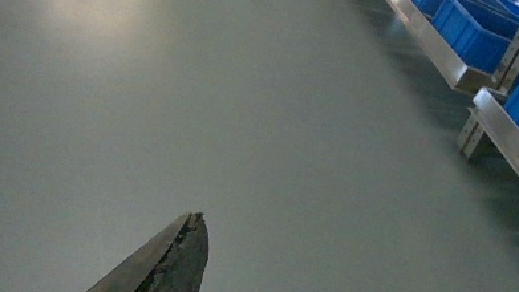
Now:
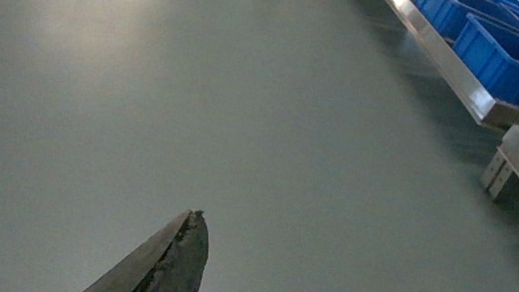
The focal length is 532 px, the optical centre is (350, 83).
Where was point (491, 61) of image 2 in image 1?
[464, 32]
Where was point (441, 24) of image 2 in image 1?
[421, 2]
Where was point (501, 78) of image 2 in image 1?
[472, 47]
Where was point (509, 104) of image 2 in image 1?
[480, 70]
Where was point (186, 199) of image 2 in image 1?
[185, 148]
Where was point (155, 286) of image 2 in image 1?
on the gripper
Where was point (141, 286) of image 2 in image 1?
on the gripper
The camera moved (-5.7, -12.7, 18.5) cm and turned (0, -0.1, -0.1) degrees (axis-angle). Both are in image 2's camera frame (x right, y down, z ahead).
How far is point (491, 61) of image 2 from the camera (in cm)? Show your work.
Match in image 1: (464, 32)
Lens distortion: small
With the camera's turn undone = (464, 32) rotated by (0, 0.1, 0.1) degrees = (465, 32)
Disparity in y = 32 - 61 = -29 px
Pixels from centre = 32 - 83 = -51 px
Depth = (focal length × move down - pixels from centre × move ahead) / disparity = (532 × (-12.7) - (-51) × 18.5) / (-29) = (-6756.4 - (-943.5)) / (-29) = -5812.9 / (-29) = 200.4 cm
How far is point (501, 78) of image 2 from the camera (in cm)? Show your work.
Match in image 1: (472, 47)
Lens distortion: small
With the camera's turn undone = (472, 47) rotated by (0, 0.1, 0.1) degrees = (473, 47)
Disparity in y = 47 - 78 = -31 px
Pixels from centre = 47 - 83 = -36 px
Depth = (focal length × move down - pixels from centre × move ahead) / disparity = (532 × (-12.7) - (-36) × 18.5) / (-31) = (-6756.4 - (-666)) / (-31) = -6090.4 / (-31) = 196.5 cm
